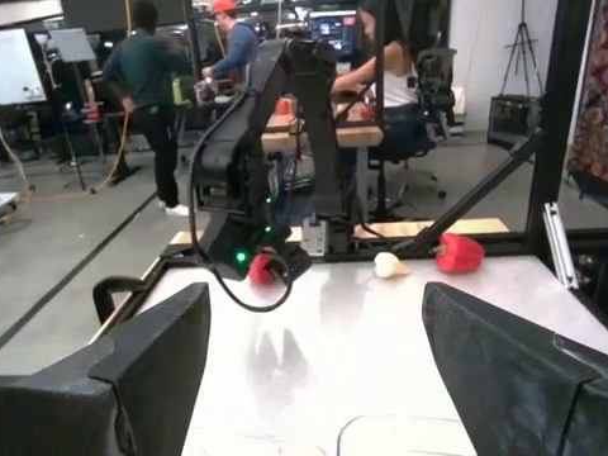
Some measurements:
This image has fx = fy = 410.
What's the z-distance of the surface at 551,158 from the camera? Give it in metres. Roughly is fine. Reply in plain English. It's roughly 0.7 m from the lens.
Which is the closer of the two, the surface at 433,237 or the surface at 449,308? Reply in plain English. The surface at 449,308 is nearer the lens.
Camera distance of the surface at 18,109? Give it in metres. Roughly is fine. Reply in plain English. The depth is 4.1 m.
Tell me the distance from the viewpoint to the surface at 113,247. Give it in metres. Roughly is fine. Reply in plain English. I'd estimate 3.0 m.
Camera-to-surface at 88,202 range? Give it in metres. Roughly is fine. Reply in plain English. Approximately 3.9 m.
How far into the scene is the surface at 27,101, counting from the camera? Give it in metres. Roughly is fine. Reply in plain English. That's 4.0 m.
